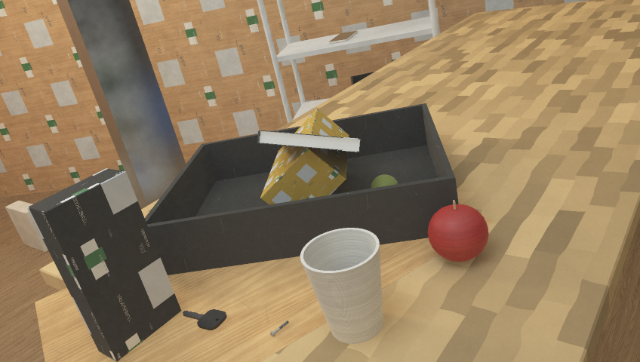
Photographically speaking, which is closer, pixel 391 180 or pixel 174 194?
pixel 391 180

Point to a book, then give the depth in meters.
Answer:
(309, 141), 0.660 meters

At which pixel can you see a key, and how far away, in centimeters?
[207,318], 57.9 centimeters

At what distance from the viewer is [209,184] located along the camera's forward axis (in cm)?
91.9

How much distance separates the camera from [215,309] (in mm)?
592

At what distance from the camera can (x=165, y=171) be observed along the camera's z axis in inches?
97.88

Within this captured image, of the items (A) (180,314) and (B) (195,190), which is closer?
(A) (180,314)

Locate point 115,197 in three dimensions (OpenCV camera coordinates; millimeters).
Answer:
(-208, 17, 530)

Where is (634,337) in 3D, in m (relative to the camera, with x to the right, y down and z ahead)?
(0.851, 0.424, 1.413)

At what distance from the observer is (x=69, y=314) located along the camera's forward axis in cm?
65.4

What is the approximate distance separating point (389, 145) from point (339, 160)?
20.1 cm

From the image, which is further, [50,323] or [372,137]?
[372,137]

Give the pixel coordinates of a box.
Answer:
(107,260)

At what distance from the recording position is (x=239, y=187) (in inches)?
35.60

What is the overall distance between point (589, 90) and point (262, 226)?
0.70 m

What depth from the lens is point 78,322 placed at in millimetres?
635

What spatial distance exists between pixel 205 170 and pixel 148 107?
1.61 metres

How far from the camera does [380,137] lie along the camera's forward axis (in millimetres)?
897

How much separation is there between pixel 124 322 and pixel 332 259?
23.2 cm

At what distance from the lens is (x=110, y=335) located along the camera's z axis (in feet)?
1.78
